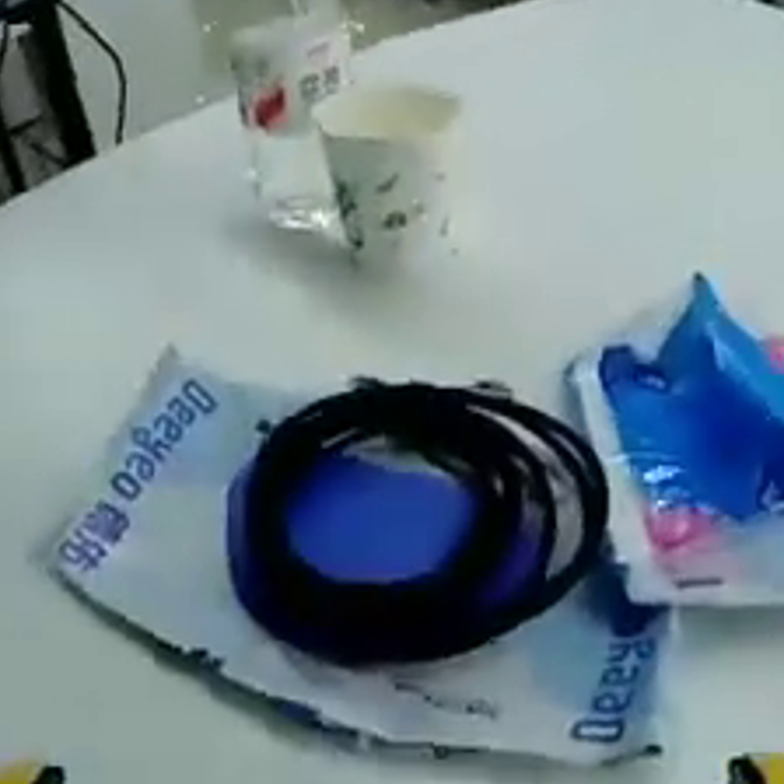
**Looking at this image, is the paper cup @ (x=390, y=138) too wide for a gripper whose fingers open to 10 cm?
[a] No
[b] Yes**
a

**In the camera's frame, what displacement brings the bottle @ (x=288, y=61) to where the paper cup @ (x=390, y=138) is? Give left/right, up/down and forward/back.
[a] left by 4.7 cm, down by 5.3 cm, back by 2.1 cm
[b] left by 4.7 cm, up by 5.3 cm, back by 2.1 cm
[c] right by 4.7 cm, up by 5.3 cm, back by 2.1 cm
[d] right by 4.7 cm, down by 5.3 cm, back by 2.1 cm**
d

